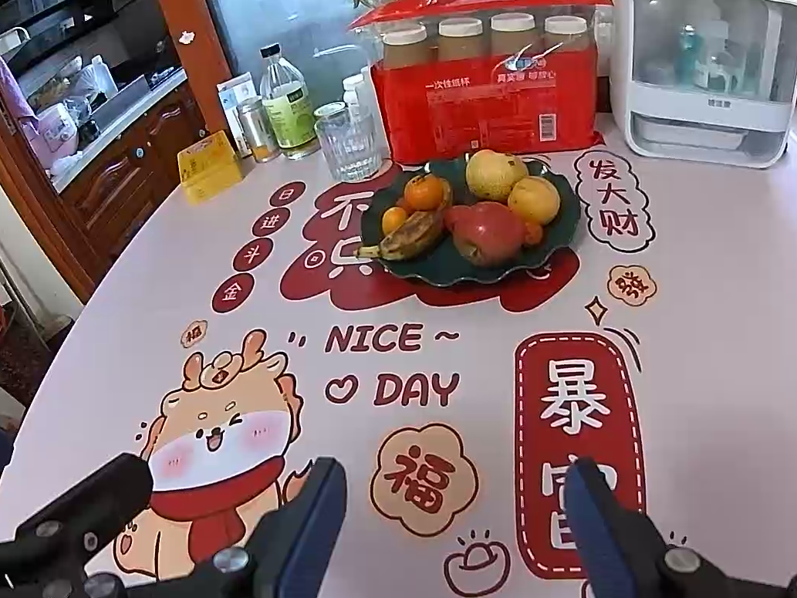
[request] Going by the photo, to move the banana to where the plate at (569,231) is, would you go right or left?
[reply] right
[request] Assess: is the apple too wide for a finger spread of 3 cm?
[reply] yes
